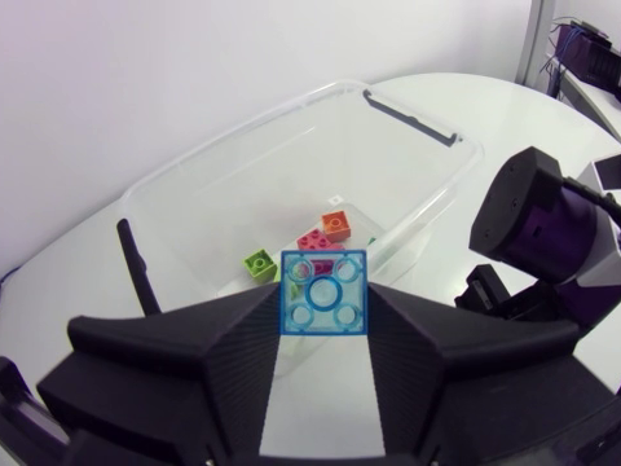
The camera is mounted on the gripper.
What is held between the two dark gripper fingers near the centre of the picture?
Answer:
It is a translucent blue toy brick.
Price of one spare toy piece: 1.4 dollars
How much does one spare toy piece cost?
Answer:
1.4 dollars
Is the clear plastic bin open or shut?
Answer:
Open
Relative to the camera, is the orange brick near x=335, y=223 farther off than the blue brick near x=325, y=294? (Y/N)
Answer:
Y.
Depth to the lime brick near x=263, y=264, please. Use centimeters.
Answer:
Approximately 34.7 centimetres.
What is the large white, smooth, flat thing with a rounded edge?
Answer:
A table top
